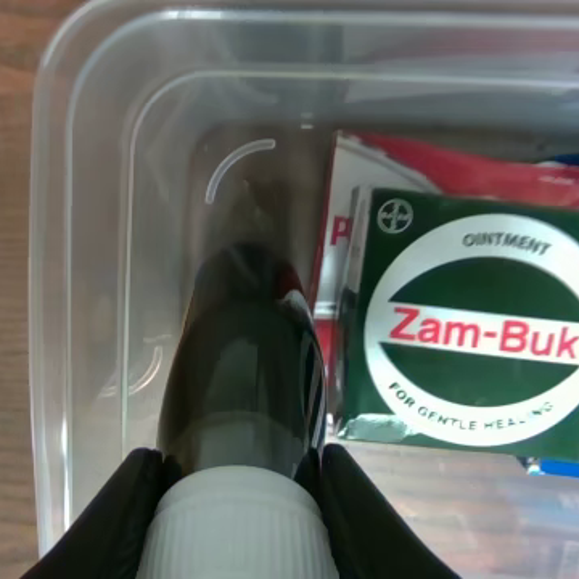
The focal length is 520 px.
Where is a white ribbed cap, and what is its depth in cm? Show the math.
Position in the image: (237, 529)
Opposite edges: (153, 522), (322, 522)
Size in the image = 322 - 153 = 169 px
Real size ≈ 2.5 cm
Depth = focal length · real size / size in the image = 520 · 2.5 / 169 = 7.7 cm
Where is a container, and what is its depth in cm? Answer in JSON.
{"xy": [197, 95], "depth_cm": 17.9}
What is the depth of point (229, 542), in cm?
6.9
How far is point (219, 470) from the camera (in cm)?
7.9
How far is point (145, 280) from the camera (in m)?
0.19
